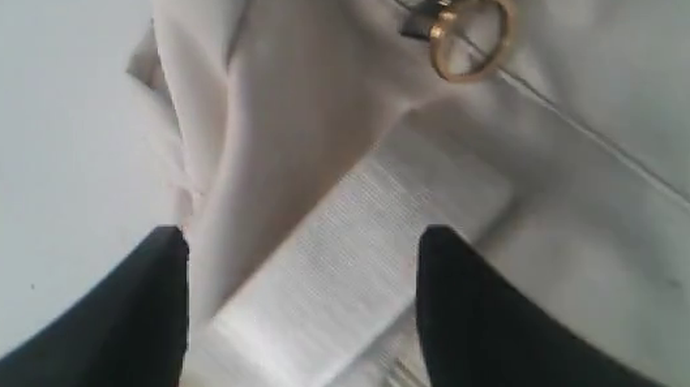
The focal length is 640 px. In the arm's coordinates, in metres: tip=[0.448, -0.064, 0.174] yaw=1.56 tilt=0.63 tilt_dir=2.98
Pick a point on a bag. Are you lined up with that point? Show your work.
Bag: at (587, 205)
Where the gripper would land if lowered straight down: (254, 274)
Offset right in the image ≈ 0.105 m
Offset up in the image ≈ 0.023 m
Image right, in the arm's axes = (cos(yaw), sin(yaw)) = (cos(1.56), sin(1.56)) = (0.011, 1.000)
Image up, in the arm's axes = (-sin(yaw), cos(yaw)) = (-1.000, 0.011)
Move = offset right × image right + offset up × image up = 0.105 × (0.011, 1.000) + 0.023 × (-1.000, 0.011) = (-0.022, 0.105) m
New position = tip + move = (0.448, -0.064) + (-0.022, 0.105) = (0.426, 0.041) m
Length of the move = √((-0.022)² + 0.105²) = 0.107 m
Lined up (within 0.02 m)? 0.107 ≥ 0.02, so no
